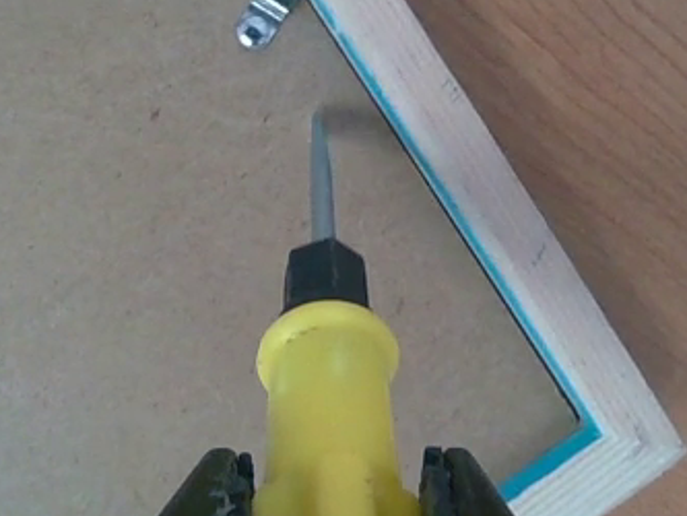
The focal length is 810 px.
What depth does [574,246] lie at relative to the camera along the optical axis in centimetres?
18.9

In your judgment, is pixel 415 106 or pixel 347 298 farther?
pixel 415 106

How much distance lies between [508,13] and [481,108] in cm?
2.2

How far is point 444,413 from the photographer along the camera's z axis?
0.190 m

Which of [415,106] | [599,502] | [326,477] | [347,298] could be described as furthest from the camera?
[599,502]

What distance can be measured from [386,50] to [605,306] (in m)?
0.081

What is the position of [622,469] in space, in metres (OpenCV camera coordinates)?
(0.061, 0.046, 0.182)

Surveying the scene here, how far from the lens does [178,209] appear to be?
0.176m

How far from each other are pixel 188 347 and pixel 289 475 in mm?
93

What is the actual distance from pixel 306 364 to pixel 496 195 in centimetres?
8.0

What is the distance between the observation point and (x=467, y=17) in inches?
7.00

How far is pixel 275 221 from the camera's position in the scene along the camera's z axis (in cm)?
17.9

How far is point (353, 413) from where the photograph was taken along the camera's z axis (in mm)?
97

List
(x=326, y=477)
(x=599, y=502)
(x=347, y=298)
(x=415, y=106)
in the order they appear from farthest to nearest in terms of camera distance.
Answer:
1. (x=599, y=502)
2. (x=415, y=106)
3. (x=347, y=298)
4. (x=326, y=477)

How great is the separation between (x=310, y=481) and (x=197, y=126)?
0.338 ft

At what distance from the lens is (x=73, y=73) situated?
16.8 centimetres

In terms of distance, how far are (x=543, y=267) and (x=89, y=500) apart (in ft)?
0.369

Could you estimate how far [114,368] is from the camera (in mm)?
179

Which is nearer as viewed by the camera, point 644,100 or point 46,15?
point 46,15

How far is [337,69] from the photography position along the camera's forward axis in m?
0.176

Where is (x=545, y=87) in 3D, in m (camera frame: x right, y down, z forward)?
(0.046, -0.039, 0.182)

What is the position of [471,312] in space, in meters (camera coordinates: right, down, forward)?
(0.029, 0.012, 0.188)

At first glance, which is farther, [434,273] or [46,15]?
[434,273]
